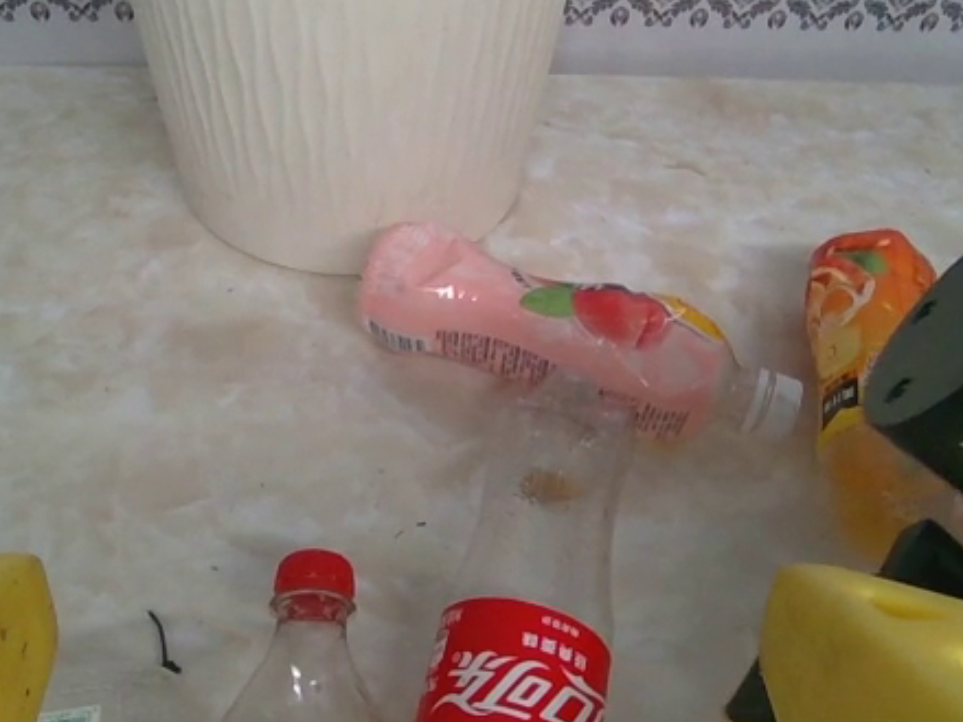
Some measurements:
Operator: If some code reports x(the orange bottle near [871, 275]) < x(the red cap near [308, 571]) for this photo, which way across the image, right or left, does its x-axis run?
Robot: left
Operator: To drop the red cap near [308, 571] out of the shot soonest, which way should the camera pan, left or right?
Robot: right
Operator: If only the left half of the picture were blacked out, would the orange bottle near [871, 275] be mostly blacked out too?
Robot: no
